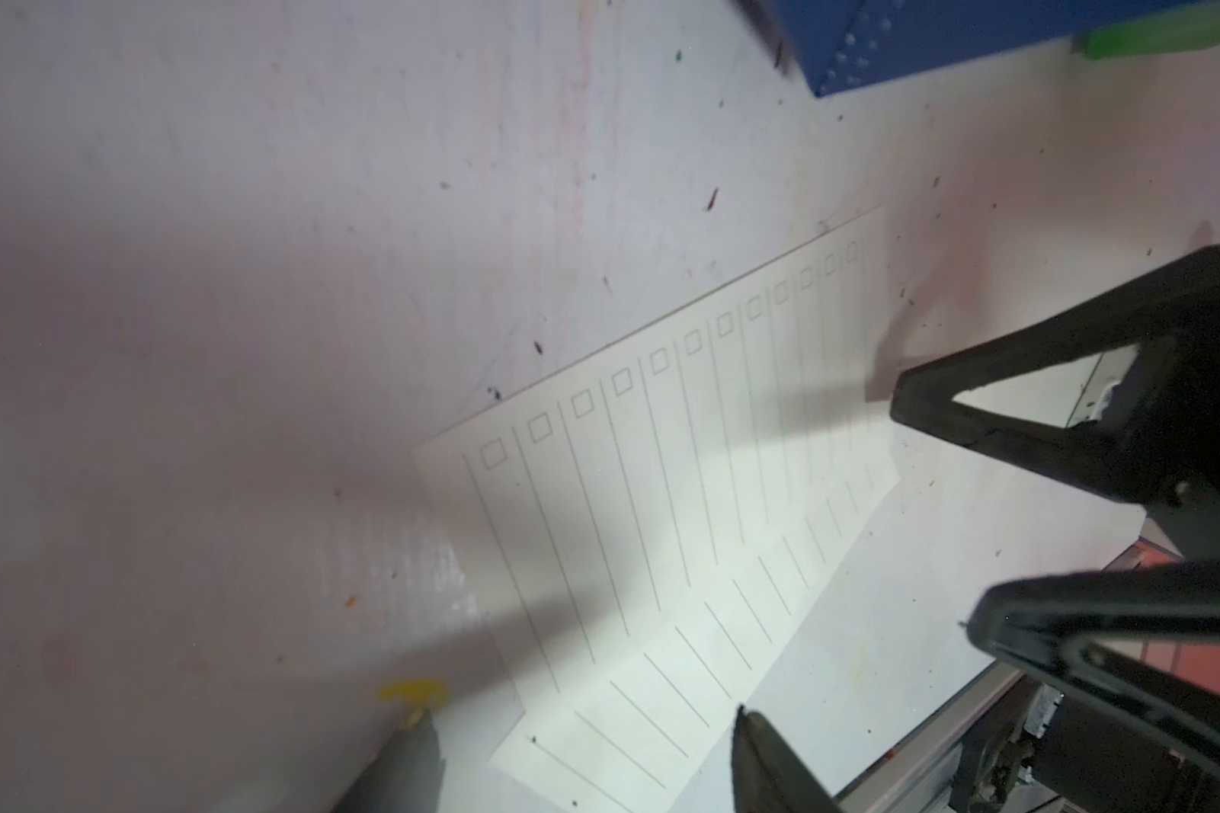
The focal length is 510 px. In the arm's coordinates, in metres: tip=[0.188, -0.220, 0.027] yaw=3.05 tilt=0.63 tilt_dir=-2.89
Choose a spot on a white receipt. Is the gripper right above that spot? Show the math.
White receipt: at (654, 500)
Spot straight below the gripper: (537, 687)
Offset right in the picture ≈ 0.030 m
Offset up in the picture ≈ 0.034 m
Picture right, in the arm's axes = (cos(yaw), sin(yaw)) = (cos(3.05), sin(3.05)) = (-0.996, 0.091)
Picture up, in the arm's axes = (-sin(yaw), cos(yaw)) = (-0.091, -0.996)
Move = offset right × picture right + offset up × picture up = 0.030 × (-0.996, 0.091) + 0.034 × (-0.091, -0.996) = (-0.033, -0.031) m
Target = tip + move = (0.188, -0.220) + (-0.033, -0.031) = (0.155, -0.251) m
Length of the move = √((-0.033)² + (-0.031)²) = 0.045 m
Lined up (within 0.02 m)? 0.045 ≥ 0.02, so no
